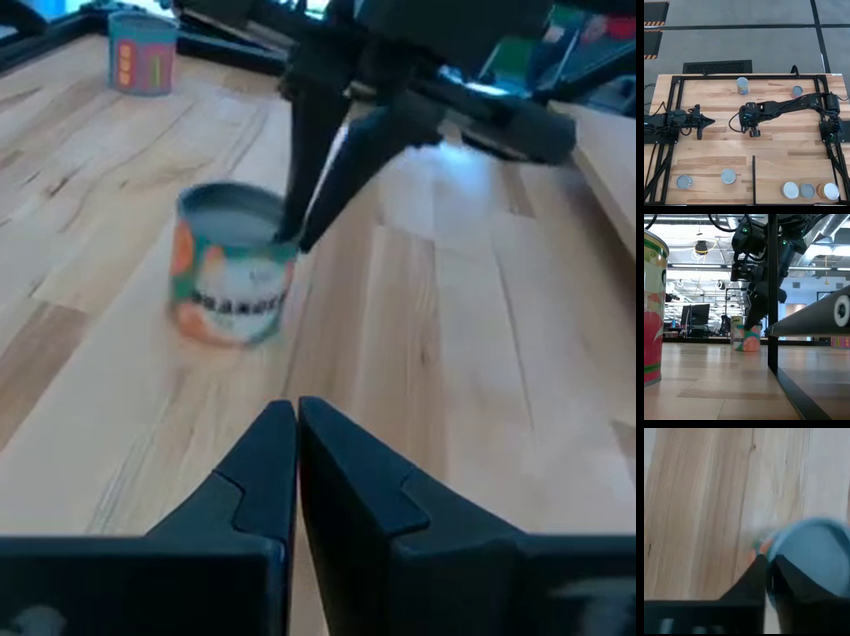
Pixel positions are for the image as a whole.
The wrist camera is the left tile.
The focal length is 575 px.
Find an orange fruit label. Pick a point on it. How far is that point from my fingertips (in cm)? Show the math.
Where the fingertips would meet: pixel (293, 424), depth ~ 11.0 cm
Orange fruit label: pixel (235, 266), depth ~ 25.8 cm
Forward = object depth - fingertip depth = 25.8 - 11.0 = 14.8 cm
Right of the fingertips ~ -1.2 cm
Down from the fingertips ~ -4.5 cm
Straight-line distance = sqrt(forward**2 + right**2 + down**2) = sqrt(14.8**2 + (-1.2)**2 + (-4.5)**2) = 15.5 cm
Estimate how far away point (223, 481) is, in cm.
7.2
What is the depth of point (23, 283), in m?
0.301
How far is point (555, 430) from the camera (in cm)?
28.2
